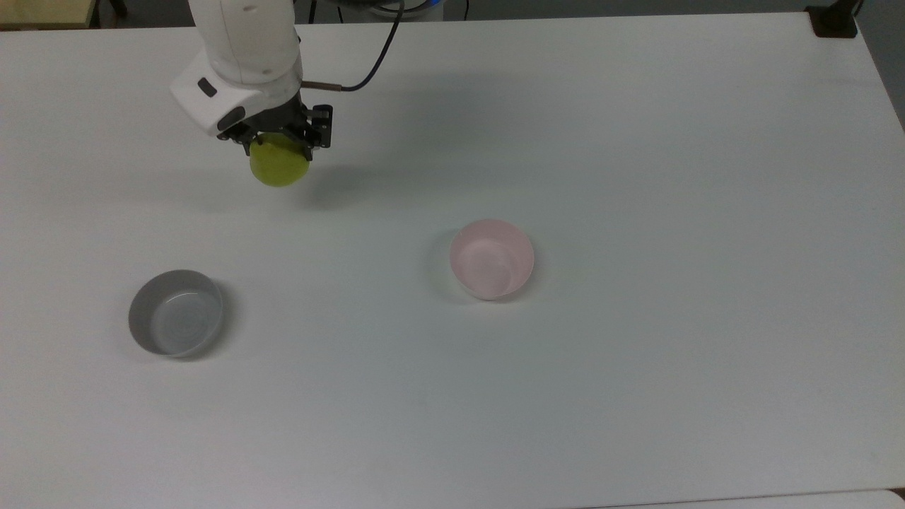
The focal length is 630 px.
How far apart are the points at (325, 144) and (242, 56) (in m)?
0.220
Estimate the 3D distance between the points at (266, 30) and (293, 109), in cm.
15.3
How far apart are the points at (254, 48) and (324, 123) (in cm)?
18.2
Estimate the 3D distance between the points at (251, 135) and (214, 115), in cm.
14.4
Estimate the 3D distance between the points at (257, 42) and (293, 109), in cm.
14.4
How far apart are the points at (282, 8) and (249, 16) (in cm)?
3.3
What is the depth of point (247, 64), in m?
0.581
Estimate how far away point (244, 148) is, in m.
0.794
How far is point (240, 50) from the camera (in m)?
0.554
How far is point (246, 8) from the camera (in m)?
0.512
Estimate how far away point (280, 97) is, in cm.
64.0
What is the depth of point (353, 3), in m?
0.608
